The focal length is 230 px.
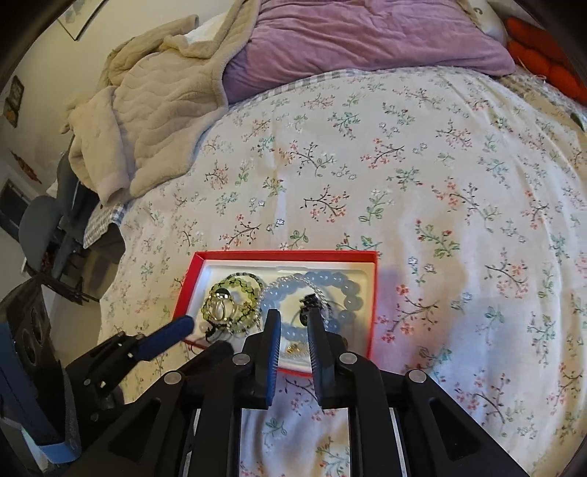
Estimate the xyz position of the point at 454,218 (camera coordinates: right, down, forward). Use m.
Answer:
(0.164, -0.041, 0.187)

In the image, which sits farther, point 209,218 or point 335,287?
point 209,218

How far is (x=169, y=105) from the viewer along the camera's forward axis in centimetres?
41.9

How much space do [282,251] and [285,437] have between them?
171 millimetres

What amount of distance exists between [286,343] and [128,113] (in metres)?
0.816

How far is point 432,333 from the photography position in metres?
0.154

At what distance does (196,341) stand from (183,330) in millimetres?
25

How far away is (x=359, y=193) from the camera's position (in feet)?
0.797

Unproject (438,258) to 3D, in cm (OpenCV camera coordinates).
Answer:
(13.6, 0.0, 18.1)

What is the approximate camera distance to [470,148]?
0.669 ft

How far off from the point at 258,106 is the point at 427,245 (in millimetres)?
399

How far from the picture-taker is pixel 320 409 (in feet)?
0.534

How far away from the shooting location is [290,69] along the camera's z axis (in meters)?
0.397

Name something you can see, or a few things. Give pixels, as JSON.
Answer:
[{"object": "chair", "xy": [40, 228]}, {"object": "blue bracelet", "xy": [349, 294]}]

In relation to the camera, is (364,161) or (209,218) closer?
(364,161)

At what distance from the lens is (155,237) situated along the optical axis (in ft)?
1.324

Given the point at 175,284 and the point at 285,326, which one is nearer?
the point at 285,326

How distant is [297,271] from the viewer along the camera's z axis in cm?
19.0
